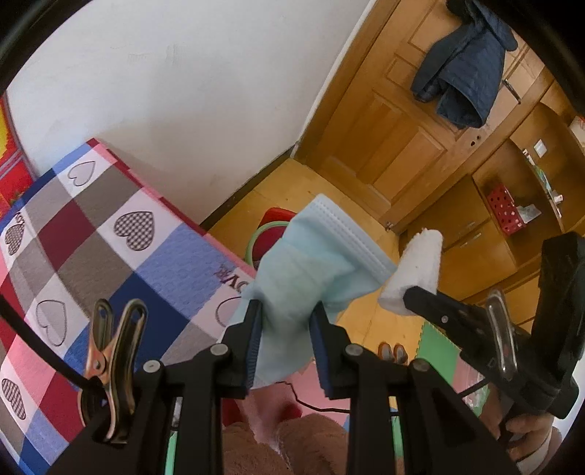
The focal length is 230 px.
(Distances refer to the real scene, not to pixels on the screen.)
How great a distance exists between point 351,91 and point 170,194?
1106 mm

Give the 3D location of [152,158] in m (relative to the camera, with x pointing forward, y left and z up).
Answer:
(0.437, 0.312, 0.220)

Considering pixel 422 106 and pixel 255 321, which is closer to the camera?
pixel 255 321

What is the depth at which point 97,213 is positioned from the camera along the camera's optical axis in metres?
0.20

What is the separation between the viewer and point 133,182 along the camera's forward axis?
0.748 feet

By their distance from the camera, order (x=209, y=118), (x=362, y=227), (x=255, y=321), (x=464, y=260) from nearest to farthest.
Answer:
(x=255, y=321), (x=209, y=118), (x=464, y=260), (x=362, y=227)

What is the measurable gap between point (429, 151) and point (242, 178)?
105.5cm

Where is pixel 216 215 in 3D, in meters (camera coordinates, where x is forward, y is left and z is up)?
(1.067, 0.327, 0.171)

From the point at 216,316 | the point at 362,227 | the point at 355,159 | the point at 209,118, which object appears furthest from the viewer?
the point at 362,227

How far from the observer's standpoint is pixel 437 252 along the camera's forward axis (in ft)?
0.51

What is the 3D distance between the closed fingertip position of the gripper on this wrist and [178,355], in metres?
0.12

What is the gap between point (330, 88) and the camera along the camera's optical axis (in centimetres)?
104.6

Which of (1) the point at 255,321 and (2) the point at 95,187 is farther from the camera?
(2) the point at 95,187

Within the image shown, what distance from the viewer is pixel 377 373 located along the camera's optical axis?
6.3 cm

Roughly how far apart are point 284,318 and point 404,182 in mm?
1418

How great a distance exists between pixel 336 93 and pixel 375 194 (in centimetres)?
71.7

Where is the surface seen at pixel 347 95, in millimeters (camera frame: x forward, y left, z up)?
(1028, -368, 892)

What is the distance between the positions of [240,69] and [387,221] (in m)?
1.38

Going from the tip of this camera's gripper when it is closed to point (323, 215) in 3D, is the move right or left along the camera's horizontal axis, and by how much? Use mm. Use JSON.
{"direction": "right", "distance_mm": 19}

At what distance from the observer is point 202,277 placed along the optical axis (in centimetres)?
20.9

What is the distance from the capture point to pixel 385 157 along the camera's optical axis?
1.18m

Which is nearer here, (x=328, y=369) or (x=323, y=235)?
(x=328, y=369)

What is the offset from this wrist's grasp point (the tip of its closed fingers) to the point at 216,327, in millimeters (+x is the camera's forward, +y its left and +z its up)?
(62, 62, -37)

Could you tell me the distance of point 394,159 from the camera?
1.15 metres

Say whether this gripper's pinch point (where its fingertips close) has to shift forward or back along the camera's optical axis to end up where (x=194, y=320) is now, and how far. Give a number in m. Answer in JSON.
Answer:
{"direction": "forward", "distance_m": 0.058}

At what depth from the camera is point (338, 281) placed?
10.7 centimetres
